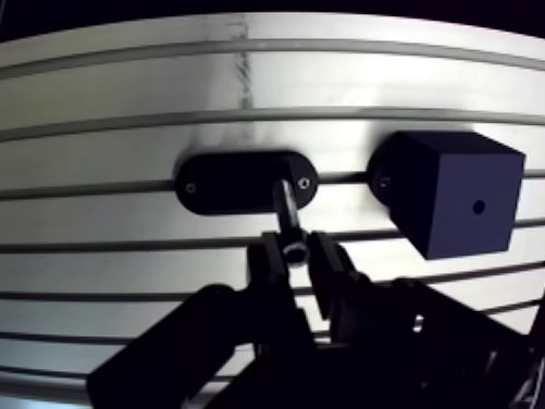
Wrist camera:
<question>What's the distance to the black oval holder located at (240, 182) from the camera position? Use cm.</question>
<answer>It's roughly 29.4 centimeters from the lens.</answer>
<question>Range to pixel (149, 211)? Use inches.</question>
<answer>Around 12.2 inches.</answer>
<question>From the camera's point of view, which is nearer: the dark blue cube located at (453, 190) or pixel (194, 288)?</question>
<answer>The dark blue cube located at (453, 190), by the look of it.</answer>
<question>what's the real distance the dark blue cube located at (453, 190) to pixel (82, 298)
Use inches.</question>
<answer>I'd say 12.2 inches.</answer>
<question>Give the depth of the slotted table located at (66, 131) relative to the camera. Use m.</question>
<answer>Around 0.287 meters.</answer>
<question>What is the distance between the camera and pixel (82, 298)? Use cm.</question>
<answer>About 33.6 centimeters.</answer>
